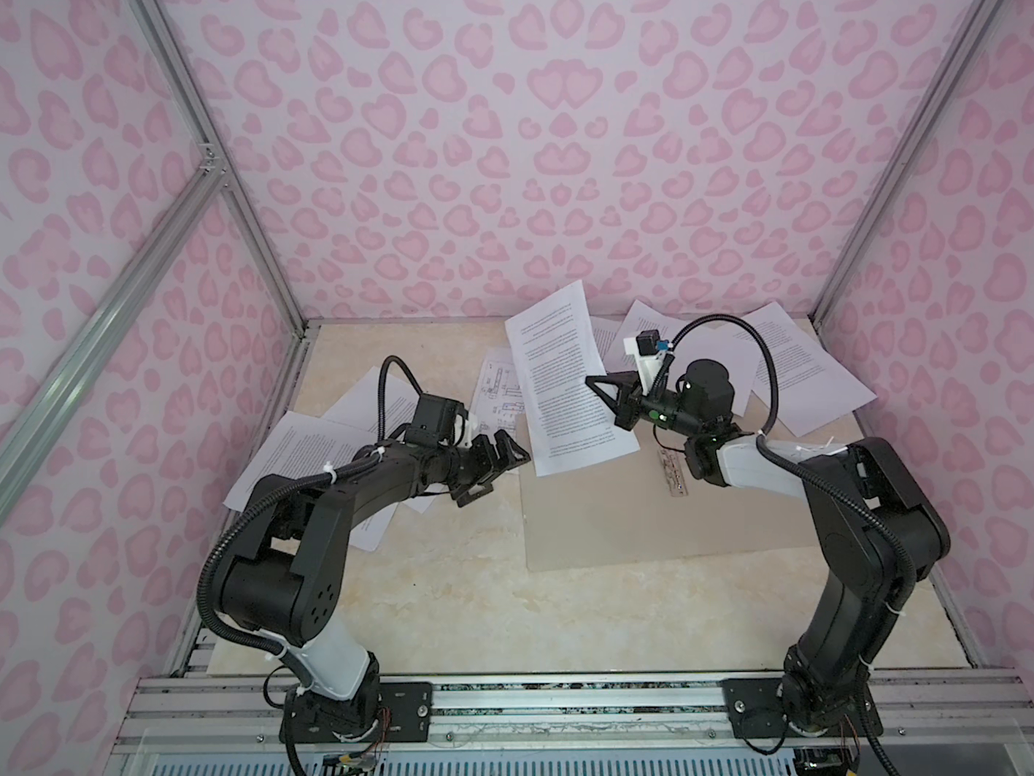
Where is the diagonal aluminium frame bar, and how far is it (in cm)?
(186, 202), 86.0 cm
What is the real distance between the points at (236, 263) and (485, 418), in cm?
55.9
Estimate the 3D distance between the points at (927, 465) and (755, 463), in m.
0.52
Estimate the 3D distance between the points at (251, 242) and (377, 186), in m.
0.28
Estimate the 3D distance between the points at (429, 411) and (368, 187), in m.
0.49
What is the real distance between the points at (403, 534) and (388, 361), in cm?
31.0
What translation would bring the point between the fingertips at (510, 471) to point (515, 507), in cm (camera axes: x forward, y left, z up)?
1.9, -0.8, -6.6
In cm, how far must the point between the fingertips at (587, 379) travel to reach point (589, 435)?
9.5
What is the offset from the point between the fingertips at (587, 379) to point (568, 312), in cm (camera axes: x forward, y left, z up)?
1.8, 3.0, 10.9
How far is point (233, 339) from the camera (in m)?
1.03
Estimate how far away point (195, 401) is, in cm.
92.6
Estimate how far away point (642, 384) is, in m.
0.81
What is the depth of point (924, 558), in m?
0.50
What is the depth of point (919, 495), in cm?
52.0
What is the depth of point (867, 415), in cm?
111.3
